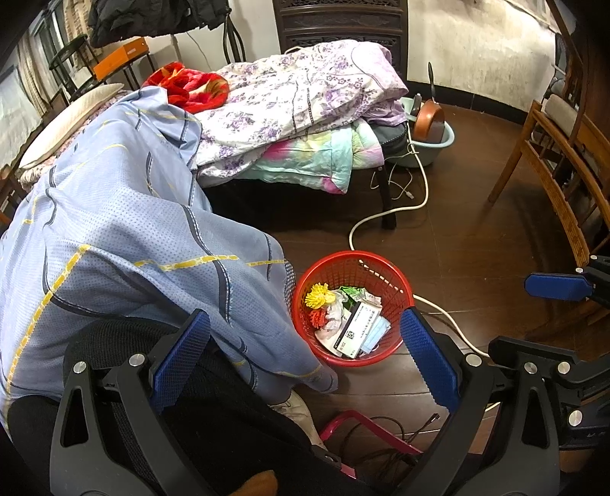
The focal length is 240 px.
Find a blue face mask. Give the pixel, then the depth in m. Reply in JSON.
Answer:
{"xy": [374, 333], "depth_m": 0.405}

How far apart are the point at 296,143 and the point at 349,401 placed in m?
0.558

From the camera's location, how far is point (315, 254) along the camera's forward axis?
638 millimetres

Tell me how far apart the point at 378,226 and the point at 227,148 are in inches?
18.18

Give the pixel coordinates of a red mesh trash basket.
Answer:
[396,277]

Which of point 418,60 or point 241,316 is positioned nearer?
point 241,316

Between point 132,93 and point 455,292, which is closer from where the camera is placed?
point 132,93

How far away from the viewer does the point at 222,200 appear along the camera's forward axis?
0.690 meters

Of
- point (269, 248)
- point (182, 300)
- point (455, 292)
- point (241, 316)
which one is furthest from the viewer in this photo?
point (455, 292)

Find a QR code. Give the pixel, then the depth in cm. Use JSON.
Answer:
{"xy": [350, 334], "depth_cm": 40.3}

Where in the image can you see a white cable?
(394, 210)

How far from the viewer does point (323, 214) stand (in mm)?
706

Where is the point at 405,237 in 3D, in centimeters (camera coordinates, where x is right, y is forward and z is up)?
(28.6, 63.5, 1.9)

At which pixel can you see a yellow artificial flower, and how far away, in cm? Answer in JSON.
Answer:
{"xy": [319, 296], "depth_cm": 42.9}

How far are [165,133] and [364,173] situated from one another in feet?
2.095

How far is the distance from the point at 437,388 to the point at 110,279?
0.175 m

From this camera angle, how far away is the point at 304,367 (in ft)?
0.846

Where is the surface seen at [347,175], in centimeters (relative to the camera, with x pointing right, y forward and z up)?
(8.5, 45.4, 13.8)

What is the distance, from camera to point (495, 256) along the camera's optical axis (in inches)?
22.00

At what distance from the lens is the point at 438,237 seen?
624 millimetres

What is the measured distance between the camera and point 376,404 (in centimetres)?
41.9

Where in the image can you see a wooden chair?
(560, 165)

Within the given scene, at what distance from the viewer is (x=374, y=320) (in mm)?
405
